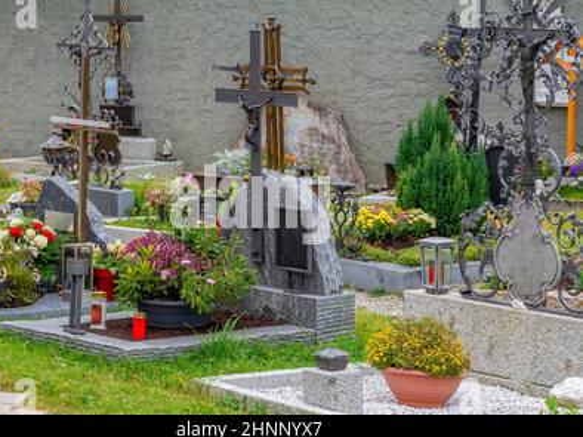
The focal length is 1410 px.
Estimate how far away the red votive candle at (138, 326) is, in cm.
1035.2
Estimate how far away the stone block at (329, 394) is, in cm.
850.0
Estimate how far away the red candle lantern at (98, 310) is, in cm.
1077.3
